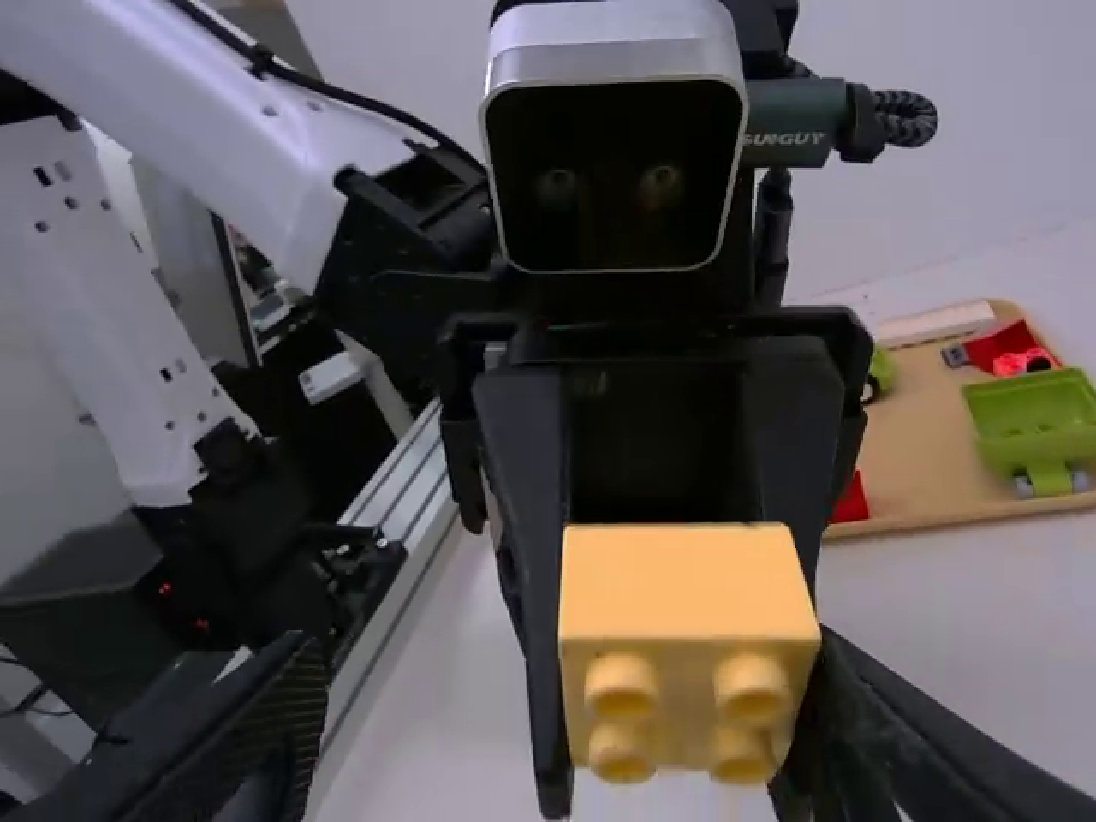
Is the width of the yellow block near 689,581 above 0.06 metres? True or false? False
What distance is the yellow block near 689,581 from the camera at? It's 9.0 centimetres away.
